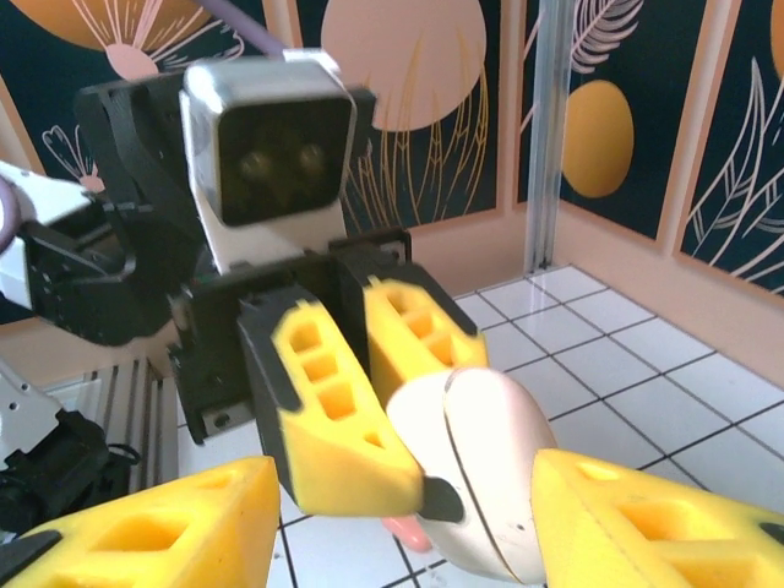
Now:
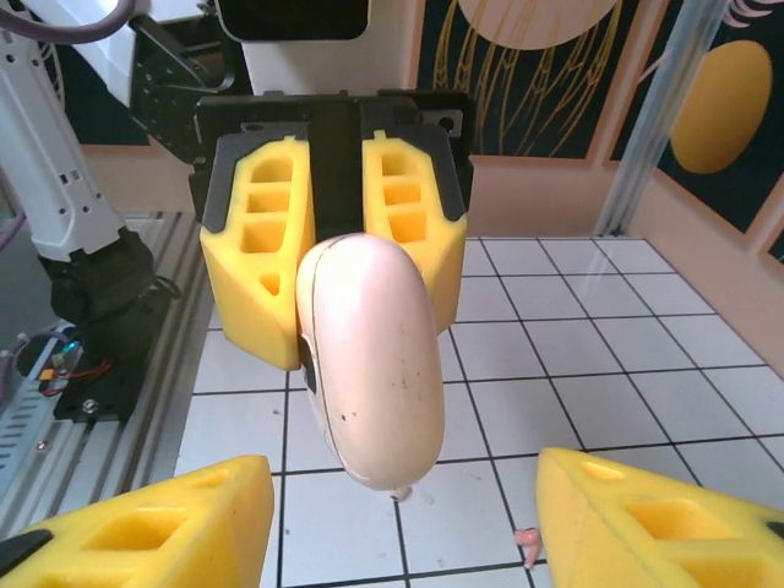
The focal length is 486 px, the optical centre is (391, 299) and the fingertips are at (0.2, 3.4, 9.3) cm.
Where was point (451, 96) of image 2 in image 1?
[390, 232]
